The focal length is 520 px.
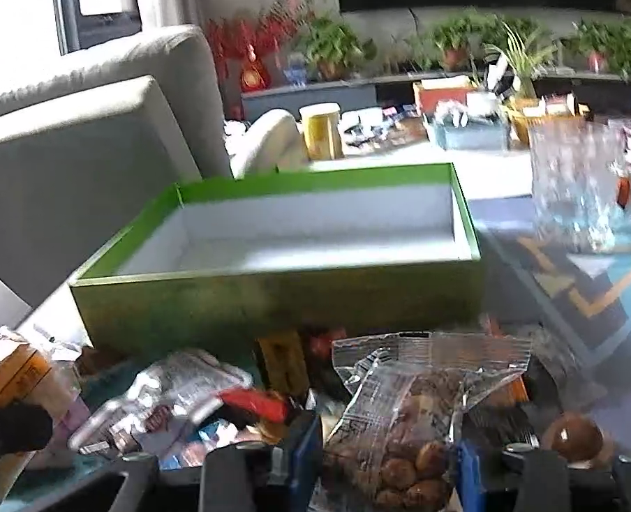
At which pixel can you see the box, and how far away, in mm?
[275,293], 308 mm

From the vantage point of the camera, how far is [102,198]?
790 millimetres

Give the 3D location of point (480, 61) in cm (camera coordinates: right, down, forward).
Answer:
(79.6, -99.4, 238.8)

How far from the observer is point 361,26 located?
251.9 cm

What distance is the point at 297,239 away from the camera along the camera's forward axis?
20.02 inches

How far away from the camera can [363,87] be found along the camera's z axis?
96.64 inches

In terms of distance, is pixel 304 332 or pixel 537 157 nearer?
pixel 304 332

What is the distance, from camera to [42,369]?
0.199m

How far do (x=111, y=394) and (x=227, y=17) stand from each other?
266.4 cm

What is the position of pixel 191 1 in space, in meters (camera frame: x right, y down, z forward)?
(-0.653, -1.283, 2.359)

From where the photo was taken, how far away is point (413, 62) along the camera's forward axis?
2.547 meters

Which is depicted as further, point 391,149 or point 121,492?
point 391,149

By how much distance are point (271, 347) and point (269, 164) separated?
0.879 meters

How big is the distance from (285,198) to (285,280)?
21.0 cm

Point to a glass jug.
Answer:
[577,191]

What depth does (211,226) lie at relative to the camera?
0.525m

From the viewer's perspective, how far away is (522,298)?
0.360 meters

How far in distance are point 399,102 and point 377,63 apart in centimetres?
27.9

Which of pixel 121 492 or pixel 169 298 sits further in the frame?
pixel 169 298

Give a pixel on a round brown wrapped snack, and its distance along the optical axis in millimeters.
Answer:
(573, 439), 217 millimeters
